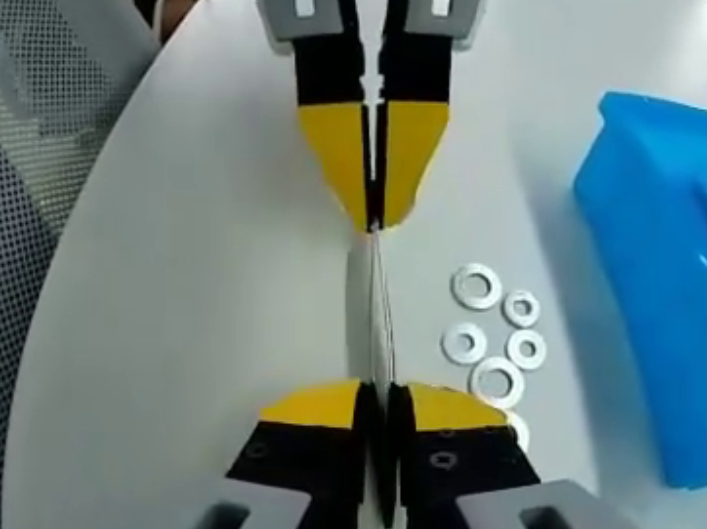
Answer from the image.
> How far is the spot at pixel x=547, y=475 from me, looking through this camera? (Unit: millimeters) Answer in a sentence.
The spot at pixel x=547, y=475 lies at roughly 115 millimeters from the camera.
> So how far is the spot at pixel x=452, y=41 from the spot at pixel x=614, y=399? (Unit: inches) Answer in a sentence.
Taking depth into account, the spot at pixel x=452, y=41 and the spot at pixel x=614, y=399 are 5.6 inches apart.
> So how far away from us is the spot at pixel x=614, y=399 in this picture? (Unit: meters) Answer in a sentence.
The spot at pixel x=614, y=399 has a depth from the camera of 0.128 meters.
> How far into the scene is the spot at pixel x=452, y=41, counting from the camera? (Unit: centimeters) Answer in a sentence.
The distance from the camera to the spot at pixel x=452, y=41 is 11.3 centimeters.
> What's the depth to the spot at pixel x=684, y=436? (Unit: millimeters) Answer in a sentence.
Looking through the camera, the spot at pixel x=684, y=436 is about 102 millimeters away.
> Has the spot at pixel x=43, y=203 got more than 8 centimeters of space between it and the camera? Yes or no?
yes
